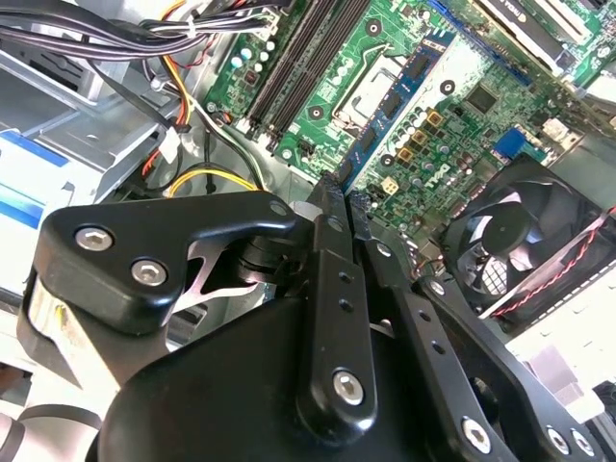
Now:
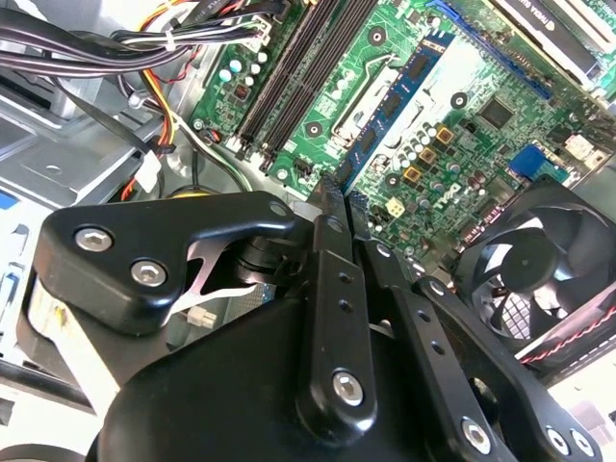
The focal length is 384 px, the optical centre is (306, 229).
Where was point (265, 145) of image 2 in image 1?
[271, 127]
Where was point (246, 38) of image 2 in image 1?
[257, 27]
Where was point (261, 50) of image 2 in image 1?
[269, 39]
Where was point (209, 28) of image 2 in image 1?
[224, 18]
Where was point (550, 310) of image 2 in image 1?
[523, 270]
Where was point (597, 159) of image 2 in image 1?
[571, 140]
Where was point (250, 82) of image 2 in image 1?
[259, 68]
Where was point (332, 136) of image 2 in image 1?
[332, 119]
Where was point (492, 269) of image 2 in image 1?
[476, 240]
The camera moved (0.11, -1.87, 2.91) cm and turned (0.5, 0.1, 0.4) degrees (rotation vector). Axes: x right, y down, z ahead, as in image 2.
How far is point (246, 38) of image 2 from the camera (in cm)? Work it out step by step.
Same point in image 1: (257, 27)
Lens distortion: small
With the camera's turn undone = (257, 27) rotated by (-0.5, -0.1, -0.4) degrees = (255, 32)
Shift in x = 255 − 246 = 9 px, too small to triangulate
Estimated depth ≈ 21.6 cm
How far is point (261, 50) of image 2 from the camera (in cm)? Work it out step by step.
Same point in image 1: (269, 39)
Lens distortion: small
With the camera's turn undone = (269, 39) rotated by (-0.5, -0.1, -0.4) degrees = (267, 43)
Shift in y = 43 − 50 = -7 px, too small to triangulate
Estimated depth ≈ 24.4 cm
